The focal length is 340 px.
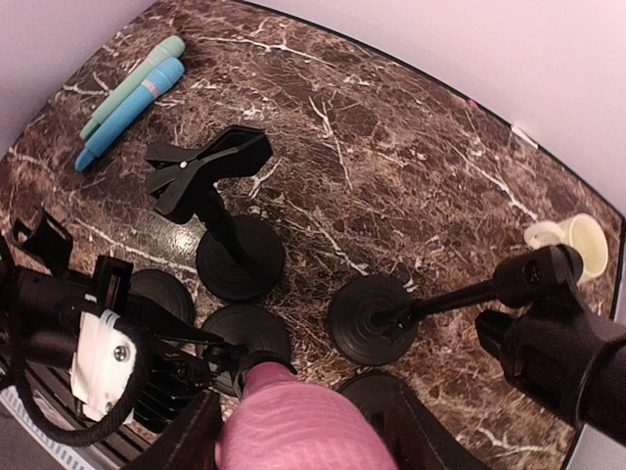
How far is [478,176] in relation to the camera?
46.9 centimetres

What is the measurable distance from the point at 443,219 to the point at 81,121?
0.605 m

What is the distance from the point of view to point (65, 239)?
21.8cm

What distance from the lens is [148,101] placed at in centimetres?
46.0

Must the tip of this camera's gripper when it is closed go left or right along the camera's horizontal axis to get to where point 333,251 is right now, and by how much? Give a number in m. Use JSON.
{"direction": "right", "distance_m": 0.036}

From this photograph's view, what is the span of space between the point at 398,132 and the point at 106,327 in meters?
0.470

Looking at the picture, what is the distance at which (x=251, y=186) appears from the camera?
17.46 inches

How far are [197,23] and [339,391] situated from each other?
679 mm

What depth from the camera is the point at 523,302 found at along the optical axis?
0.126 metres

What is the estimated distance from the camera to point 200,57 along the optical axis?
0.518 metres

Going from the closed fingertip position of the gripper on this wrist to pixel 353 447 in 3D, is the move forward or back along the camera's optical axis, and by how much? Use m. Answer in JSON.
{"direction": "back", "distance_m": 0.024}

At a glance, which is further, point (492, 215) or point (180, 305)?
point (492, 215)

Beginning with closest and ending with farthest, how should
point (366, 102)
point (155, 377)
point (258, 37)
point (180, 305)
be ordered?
point (155, 377)
point (180, 305)
point (366, 102)
point (258, 37)

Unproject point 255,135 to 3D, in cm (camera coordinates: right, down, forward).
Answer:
(-2.7, -5.7, 18.4)

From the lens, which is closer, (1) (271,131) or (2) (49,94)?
(1) (271,131)

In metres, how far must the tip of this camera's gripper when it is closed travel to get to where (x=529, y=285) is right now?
0.103

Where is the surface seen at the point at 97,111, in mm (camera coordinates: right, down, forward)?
(-328, -198, 439)

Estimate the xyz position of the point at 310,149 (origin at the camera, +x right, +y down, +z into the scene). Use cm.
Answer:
(1.0, -12.2, 46.5)

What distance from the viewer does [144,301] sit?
7.06 inches

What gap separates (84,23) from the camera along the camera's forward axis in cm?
49.2

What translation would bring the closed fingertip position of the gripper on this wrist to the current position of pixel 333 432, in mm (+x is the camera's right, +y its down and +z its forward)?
(7, -2, -19)

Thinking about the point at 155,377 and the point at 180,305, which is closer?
the point at 155,377

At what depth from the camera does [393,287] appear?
1.292 ft

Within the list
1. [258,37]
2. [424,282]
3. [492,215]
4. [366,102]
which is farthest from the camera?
[258,37]

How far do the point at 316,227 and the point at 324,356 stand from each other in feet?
0.529

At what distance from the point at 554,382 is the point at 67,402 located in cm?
49.9

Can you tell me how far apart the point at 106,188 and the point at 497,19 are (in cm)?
64.2
